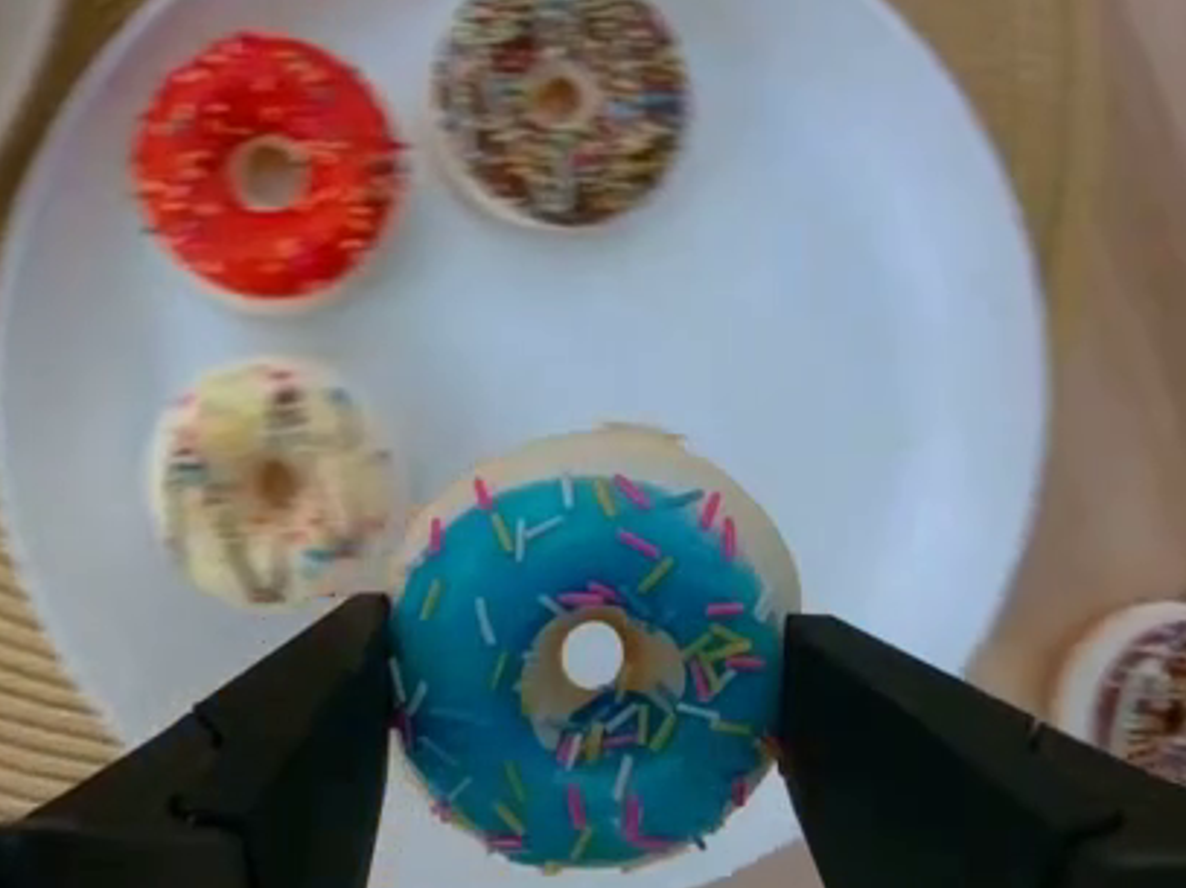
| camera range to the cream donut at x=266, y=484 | 17.3 cm. |
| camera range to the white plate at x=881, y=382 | 17.9 cm. |
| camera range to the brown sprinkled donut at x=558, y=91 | 17.5 cm. |
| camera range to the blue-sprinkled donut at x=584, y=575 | 9.7 cm. |
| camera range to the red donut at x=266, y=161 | 17.0 cm. |
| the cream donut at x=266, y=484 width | 4.4 cm. |
